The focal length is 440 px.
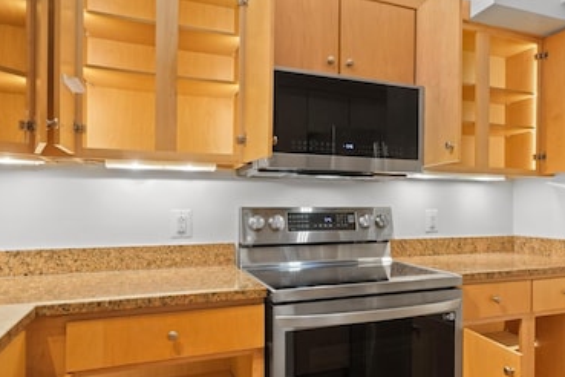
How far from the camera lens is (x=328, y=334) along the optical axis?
1547 mm

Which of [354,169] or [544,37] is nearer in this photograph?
[354,169]

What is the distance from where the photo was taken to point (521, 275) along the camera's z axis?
1.87m

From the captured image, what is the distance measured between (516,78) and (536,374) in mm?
1714

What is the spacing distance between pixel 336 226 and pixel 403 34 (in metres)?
0.98

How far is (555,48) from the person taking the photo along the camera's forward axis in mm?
2207

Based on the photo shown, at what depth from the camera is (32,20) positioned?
5.50 feet

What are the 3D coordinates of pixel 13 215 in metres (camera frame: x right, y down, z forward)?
(-1.02, 0.11, 1.95)

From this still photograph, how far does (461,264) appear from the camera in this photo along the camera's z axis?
82.0 inches

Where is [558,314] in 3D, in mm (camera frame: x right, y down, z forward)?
(1469, 674, 2109)

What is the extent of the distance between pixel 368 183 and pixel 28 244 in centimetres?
151

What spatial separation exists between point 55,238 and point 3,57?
700mm

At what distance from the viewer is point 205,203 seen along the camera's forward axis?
2125 mm

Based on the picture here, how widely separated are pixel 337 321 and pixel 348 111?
90cm

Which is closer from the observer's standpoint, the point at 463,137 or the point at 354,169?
the point at 354,169

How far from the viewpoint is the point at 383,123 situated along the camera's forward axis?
6.46 ft

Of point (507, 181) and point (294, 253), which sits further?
point (507, 181)

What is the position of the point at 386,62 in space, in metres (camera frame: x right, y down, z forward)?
(0.50, -0.59, 2.08)

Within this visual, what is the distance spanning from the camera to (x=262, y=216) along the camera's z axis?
2.09 meters

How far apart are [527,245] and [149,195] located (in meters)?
2.11

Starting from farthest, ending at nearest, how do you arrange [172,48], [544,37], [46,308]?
[544,37] → [172,48] → [46,308]

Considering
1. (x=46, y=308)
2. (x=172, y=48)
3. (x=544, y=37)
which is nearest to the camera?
(x=46, y=308)

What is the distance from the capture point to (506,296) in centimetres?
185
